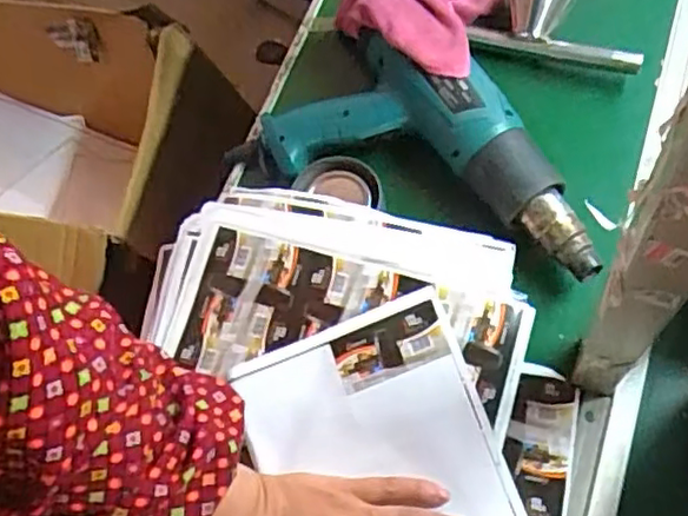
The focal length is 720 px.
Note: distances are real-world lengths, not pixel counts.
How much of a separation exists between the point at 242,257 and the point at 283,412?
122mm

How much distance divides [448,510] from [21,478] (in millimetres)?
259

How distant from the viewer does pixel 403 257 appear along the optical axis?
1.778ft

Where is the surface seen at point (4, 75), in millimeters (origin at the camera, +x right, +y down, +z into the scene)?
(-556, -305, 1281)

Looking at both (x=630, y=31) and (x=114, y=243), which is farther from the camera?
(x=114, y=243)

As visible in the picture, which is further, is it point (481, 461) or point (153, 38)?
point (153, 38)

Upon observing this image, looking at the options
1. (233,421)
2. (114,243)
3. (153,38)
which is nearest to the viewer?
(233,421)

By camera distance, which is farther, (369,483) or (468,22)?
(468,22)

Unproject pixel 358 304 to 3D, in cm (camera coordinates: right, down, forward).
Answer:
(1.3, 3.4, 53.0)

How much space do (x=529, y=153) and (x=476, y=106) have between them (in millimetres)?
57

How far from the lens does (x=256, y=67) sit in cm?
140.8

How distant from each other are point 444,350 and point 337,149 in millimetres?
208

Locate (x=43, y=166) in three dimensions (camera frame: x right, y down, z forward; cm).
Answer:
(-53.5, -16.8, 139.2)

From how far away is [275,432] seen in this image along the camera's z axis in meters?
0.52

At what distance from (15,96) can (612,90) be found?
1057 millimetres

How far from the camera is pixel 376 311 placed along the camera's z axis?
521 mm

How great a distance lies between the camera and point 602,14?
0.73m

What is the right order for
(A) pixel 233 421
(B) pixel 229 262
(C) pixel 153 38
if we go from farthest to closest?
(C) pixel 153 38 → (B) pixel 229 262 → (A) pixel 233 421

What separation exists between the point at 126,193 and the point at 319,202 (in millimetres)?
915

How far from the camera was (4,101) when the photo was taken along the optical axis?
4.317 feet

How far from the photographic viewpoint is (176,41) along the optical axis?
45.99 inches

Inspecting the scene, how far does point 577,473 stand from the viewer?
0.51m

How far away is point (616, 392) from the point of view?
1.645 ft
